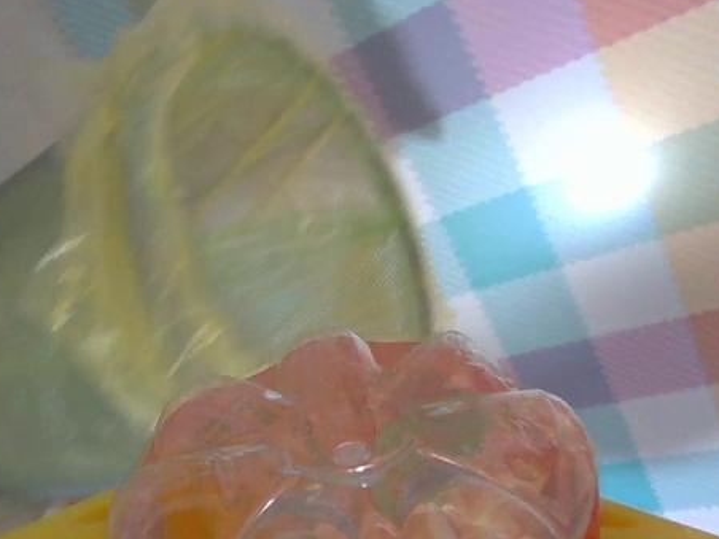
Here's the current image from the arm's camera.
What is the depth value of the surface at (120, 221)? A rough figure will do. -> Roughly 23 centimetres
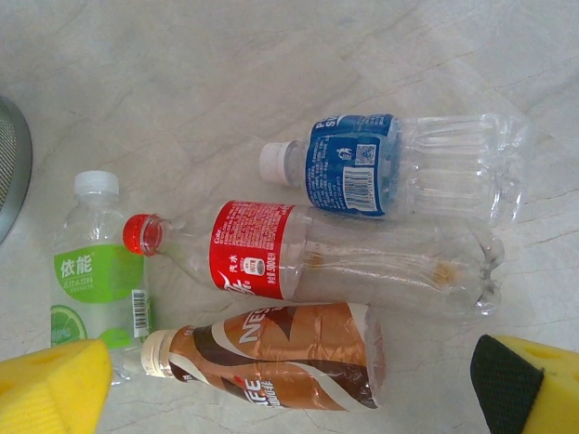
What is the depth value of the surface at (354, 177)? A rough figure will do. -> Roughly 21 centimetres
